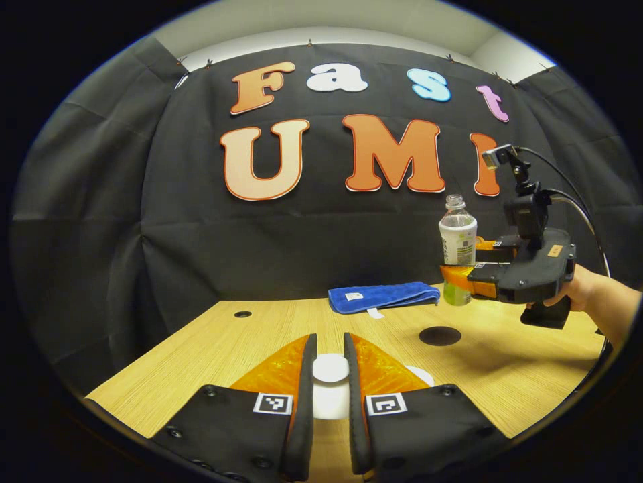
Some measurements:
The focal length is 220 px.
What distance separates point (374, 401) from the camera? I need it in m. 0.063
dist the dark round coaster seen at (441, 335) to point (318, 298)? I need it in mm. 470
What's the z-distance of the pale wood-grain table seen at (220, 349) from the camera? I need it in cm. 39.2
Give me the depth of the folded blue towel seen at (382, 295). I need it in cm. 68.1
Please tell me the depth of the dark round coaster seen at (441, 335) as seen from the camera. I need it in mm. 402
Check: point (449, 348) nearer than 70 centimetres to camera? Yes
